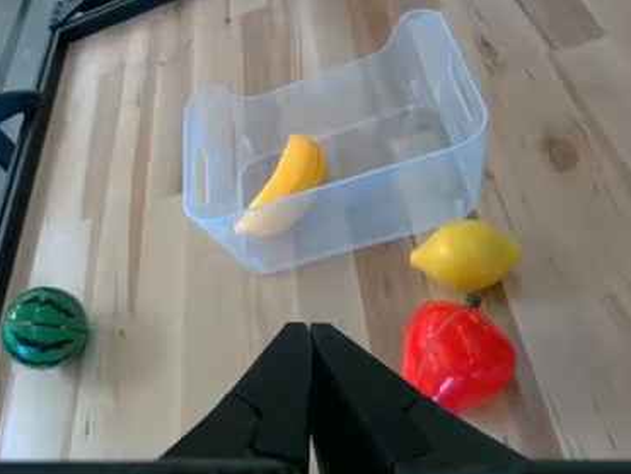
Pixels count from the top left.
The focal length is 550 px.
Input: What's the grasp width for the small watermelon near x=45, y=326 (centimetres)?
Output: 6.0cm
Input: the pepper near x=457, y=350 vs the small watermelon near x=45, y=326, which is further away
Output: the small watermelon
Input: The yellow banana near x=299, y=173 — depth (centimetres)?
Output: 41.0cm
